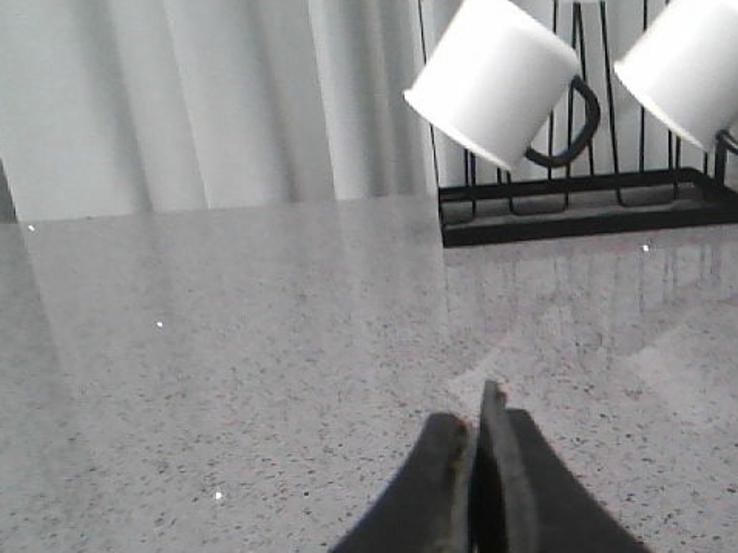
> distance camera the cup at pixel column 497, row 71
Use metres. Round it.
In this image, the depth of the cup at pixel column 497, row 71 is roughly 0.47 metres.
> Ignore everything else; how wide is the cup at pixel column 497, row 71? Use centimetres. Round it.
The true width of the cup at pixel column 497, row 71 is 12 centimetres.
